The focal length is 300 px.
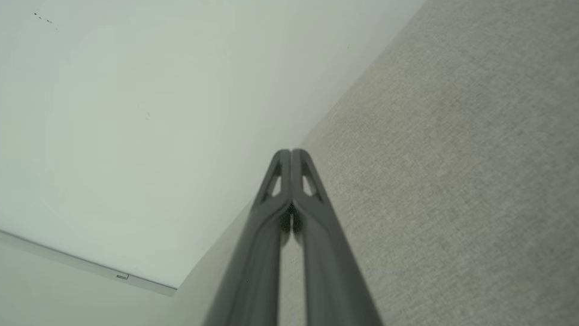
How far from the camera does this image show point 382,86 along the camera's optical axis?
335 mm

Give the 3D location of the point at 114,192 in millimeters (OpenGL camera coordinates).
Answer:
(-475, -78, -789)

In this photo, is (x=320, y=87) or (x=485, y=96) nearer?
(x=485, y=96)

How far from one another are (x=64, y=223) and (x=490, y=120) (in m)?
1.063

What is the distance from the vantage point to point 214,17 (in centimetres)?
53.3

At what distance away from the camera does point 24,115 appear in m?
0.648

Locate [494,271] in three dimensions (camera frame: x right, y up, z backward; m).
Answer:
(0.106, -0.056, -0.153)

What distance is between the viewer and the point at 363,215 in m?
0.251

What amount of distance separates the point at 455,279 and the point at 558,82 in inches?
5.13

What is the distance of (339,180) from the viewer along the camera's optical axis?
309mm

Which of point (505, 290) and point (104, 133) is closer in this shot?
point (505, 290)

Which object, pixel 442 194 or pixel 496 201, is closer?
pixel 496 201

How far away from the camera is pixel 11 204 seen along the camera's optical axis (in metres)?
0.811

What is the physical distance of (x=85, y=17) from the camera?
1.722ft

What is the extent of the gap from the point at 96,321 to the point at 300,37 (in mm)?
1038

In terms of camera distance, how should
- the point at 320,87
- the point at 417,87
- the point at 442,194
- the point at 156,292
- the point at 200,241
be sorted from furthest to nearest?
the point at 156,292 > the point at 200,241 > the point at 320,87 > the point at 417,87 > the point at 442,194

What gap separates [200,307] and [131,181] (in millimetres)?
436

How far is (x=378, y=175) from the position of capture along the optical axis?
260mm

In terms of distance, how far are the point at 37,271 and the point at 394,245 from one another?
44.80 inches

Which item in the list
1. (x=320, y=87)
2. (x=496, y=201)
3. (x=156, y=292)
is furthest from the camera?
(x=156, y=292)

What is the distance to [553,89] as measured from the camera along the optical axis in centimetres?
16.5

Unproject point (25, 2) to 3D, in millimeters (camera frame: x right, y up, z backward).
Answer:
(-500, 301, -506)

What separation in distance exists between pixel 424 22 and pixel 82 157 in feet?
2.609
